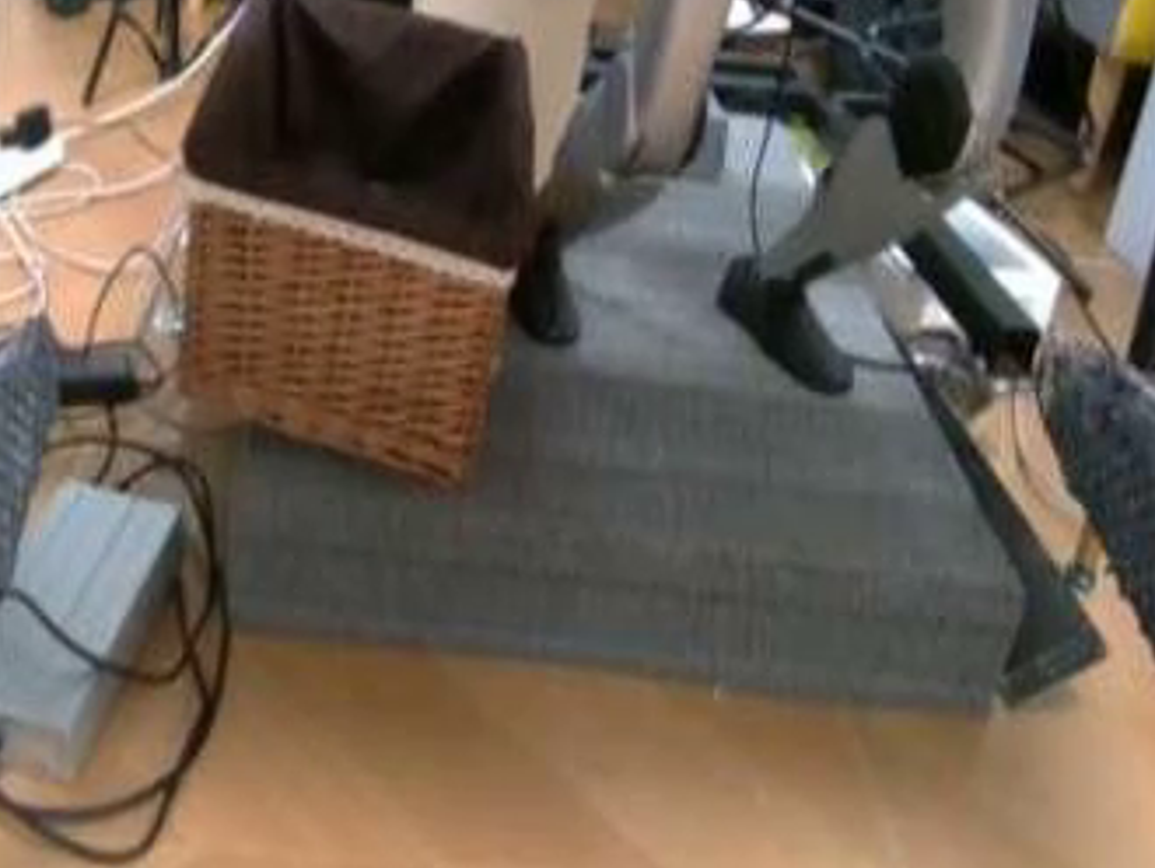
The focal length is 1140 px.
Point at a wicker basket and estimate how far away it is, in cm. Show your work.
Position in the image: (337, 334)
Edges: (187, 289), (492, 383)
Size in pixels = sqrt((492 - 187)**2 + (383 - 289)**2) = 319 px
Real size ~ 29.2 cm
Depth = focal length * real size / size in pixels = 1140 * 29.2 / 319 = 104.4 cm
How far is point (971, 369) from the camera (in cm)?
145.9
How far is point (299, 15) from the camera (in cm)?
133.6
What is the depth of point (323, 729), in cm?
102.4
